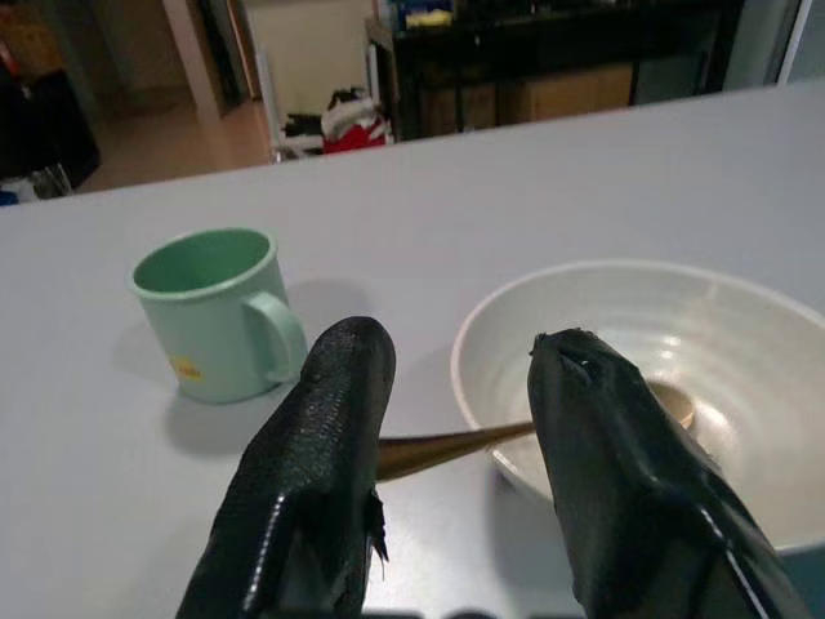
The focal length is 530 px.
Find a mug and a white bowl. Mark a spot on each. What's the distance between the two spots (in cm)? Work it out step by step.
Mug: pixel (210, 290), depth ≈ 26.2 cm
White bowl: pixel (740, 347), depth ≈ 24.8 cm
Gap in the image plane ≈ 25.7 cm
Depth gap = 26.2 - 24.8 = 1.4 cm
Distance = √(gap in the image plane² + depth gap²) = √(25.7² + 1.4²) = 25.7 cm
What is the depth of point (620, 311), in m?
0.284
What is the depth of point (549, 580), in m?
0.201
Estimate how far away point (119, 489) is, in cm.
25.2
